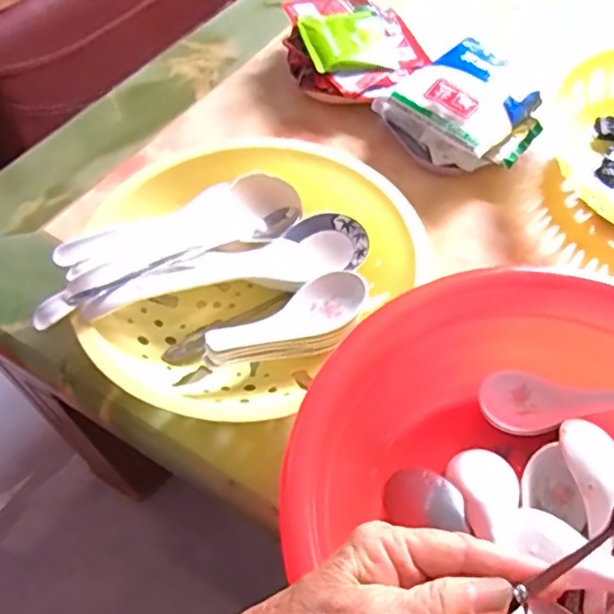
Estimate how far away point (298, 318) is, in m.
0.44
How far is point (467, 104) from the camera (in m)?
0.57
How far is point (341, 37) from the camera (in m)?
0.62
